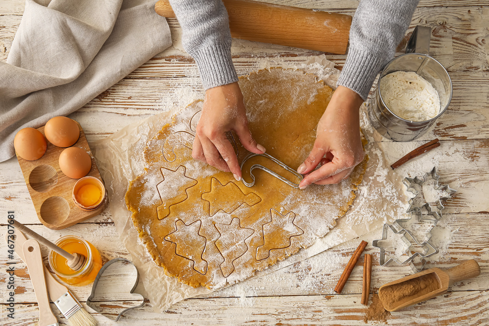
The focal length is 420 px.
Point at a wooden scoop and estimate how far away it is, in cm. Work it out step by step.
Pixel: (424, 285)
Opposite edges: (380, 300), (478, 266)
Size in the image = sqrt((478 - 380)**2 + (300 - 266)**2) = 104 px
True size ~ 14.5 cm
Depth = focal length * true size / size in the image = 420 * 14.5 / 104 = 58.6 cm
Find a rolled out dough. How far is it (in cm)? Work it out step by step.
Pixel: (223, 205)
Opposite edges: (155, 260), (331, 94)
Size in the image = sqrt((331 - 155)**2 + (260 - 94)**2) = 242 px
True size ~ 35.7 cm
Depth = focal length * true size / size in the image = 420 * 35.7 / 242 = 62.0 cm
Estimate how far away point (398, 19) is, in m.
0.544
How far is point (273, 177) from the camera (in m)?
0.622
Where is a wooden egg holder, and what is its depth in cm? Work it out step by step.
Pixel: (56, 186)
Opposite edges: (43, 126), (65, 227)
Size in the image = sqrt((65 - 43)**2 + (227 - 126)**2) = 103 px
True size ~ 15.2 cm
Depth = focal length * true size / size in the image = 420 * 15.2 / 103 = 62.0 cm
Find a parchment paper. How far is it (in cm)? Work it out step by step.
Pixel: (130, 165)
Opposite edges: (110, 202), (401, 185)
Size in the image = sqrt((401 - 110)**2 + (202 - 185)**2) = 291 px
True size ~ 43.3 cm
Depth = focal length * true size / size in the image = 420 * 43.3 / 291 = 62.5 cm
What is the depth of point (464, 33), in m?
0.675
